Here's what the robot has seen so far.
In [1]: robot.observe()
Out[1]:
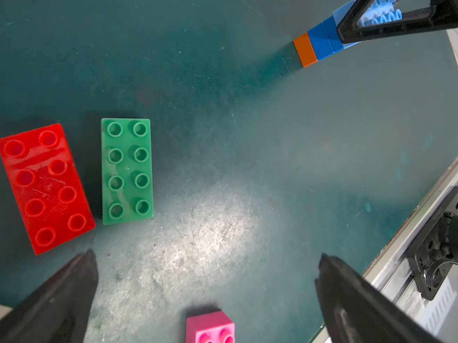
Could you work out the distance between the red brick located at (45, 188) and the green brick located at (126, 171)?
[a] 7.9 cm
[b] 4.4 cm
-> [b] 4.4 cm
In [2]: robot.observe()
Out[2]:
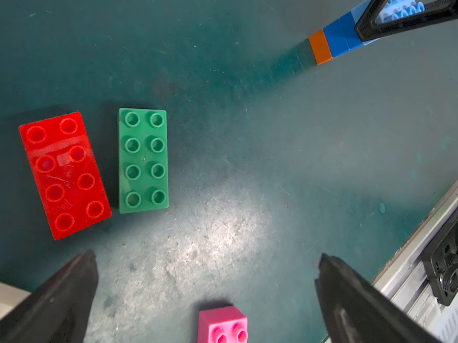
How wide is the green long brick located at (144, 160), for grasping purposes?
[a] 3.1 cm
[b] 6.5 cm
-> [a] 3.1 cm
